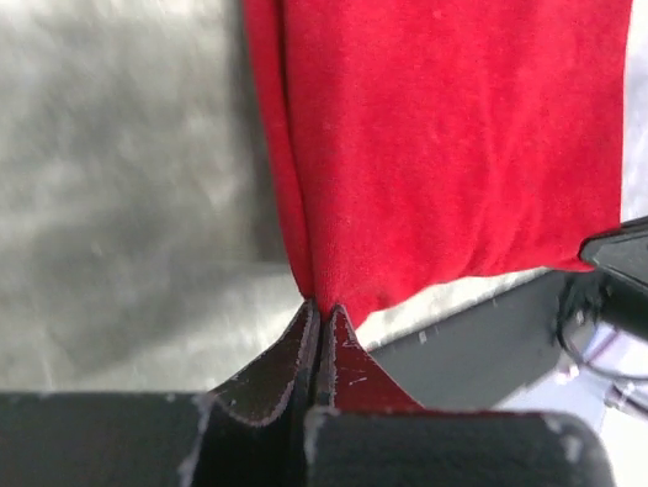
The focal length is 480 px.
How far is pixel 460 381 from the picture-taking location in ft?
1.090

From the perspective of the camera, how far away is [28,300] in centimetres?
13.3

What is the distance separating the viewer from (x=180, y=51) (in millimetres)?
135

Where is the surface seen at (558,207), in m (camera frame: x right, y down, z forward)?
(0.130, -0.020, 0.261)

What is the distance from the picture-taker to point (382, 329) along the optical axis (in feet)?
0.821

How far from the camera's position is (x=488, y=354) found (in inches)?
13.71

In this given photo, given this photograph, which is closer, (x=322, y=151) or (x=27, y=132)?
(x=27, y=132)

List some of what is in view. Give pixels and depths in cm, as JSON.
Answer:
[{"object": "red cloth", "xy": [447, 116], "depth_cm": 20.0}]

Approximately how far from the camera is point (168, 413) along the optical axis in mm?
33

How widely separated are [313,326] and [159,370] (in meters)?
0.077

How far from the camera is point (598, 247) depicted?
0.259 metres

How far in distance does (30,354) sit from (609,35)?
1.012 feet

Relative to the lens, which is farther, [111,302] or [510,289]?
[510,289]

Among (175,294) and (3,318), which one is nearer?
(3,318)

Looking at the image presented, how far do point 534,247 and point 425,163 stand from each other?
105mm

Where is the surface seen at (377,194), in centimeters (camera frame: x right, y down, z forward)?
(2.0, -1.8, 17.5)

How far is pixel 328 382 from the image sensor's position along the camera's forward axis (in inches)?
3.37

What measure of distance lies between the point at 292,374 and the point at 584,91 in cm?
25.2
